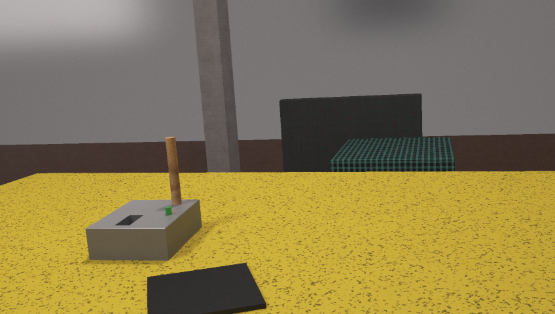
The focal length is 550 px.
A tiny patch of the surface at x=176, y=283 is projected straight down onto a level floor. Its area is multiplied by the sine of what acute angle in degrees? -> 90 degrees
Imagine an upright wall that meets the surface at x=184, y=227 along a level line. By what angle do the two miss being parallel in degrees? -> 0 degrees
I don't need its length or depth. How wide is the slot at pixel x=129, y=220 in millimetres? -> 13 millimetres
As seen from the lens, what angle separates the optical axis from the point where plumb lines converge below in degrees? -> 79 degrees
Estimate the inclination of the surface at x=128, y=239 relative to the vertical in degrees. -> 0 degrees
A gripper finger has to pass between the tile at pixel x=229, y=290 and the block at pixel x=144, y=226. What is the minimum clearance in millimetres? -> 35 millimetres
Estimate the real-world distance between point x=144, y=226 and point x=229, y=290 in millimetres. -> 105 millimetres
